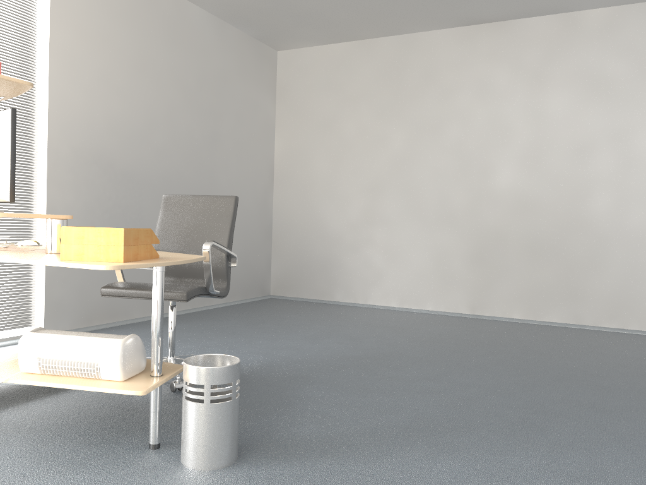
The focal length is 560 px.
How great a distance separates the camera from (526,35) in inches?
216

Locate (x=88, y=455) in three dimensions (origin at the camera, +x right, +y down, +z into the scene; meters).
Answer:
(-0.87, 0.79, 2.08)

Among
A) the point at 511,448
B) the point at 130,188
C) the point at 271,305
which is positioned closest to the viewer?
the point at 511,448

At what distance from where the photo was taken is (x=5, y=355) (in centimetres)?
298

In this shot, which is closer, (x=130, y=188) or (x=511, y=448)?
(x=511, y=448)

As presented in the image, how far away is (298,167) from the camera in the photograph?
666cm

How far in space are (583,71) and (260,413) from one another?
4525 millimetres

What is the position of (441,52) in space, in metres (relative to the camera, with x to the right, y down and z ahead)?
(1.25, -1.99, 5.88)

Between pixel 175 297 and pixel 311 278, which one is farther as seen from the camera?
pixel 311 278

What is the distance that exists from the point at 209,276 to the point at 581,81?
13.8 ft

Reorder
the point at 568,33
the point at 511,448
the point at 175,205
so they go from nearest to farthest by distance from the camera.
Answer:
1. the point at 511,448
2. the point at 175,205
3. the point at 568,33

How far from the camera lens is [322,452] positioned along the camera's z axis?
2170 millimetres

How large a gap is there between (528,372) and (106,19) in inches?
162

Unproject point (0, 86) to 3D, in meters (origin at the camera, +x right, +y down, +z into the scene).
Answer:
(-1.44, -0.70, 2.50)

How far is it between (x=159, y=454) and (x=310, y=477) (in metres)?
0.59

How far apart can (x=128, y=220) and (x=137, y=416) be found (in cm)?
259

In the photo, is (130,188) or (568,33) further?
(568,33)

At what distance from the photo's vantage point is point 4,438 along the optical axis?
221cm

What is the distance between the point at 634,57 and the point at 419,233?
2.57m

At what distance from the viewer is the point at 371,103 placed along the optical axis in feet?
20.5

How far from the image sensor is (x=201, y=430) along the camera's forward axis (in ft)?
6.49

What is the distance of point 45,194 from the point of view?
4.07m

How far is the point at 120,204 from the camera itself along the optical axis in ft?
15.4
